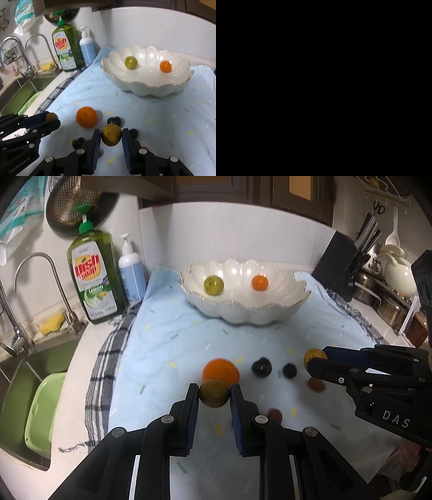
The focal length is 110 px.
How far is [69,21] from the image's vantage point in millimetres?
423

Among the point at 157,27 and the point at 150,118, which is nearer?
the point at 150,118

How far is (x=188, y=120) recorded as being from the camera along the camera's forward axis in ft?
0.58

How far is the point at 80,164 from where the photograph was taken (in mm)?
59

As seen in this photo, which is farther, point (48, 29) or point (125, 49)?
point (48, 29)

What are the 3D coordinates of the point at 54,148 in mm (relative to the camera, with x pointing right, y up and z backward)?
(-114, -123, -175)

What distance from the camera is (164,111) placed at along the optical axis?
0.702 feet

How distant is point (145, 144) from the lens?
0.16 meters

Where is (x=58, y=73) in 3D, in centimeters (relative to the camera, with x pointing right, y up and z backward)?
(-26.6, 8.5, -52.2)

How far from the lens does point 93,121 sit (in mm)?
204

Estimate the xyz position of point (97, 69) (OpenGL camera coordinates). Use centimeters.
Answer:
(-4.2, 7.9, -43.2)

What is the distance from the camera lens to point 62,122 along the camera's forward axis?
0.23m

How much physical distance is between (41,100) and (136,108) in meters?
0.33

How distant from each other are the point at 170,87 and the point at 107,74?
5.78 inches

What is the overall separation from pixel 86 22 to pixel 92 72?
0.808 feet

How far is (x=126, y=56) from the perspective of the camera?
0.40 metres

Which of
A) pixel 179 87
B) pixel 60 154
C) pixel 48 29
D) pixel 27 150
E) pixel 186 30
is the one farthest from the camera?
pixel 48 29

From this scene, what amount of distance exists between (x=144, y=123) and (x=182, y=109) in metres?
0.11

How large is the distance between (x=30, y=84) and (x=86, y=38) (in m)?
0.53

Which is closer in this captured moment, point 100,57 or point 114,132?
point 114,132

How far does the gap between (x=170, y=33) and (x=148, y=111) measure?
34.1 cm

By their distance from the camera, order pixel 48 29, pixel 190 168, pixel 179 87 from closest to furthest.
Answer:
1. pixel 190 168
2. pixel 179 87
3. pixel 48 29

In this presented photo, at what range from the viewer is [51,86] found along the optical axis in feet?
1.33
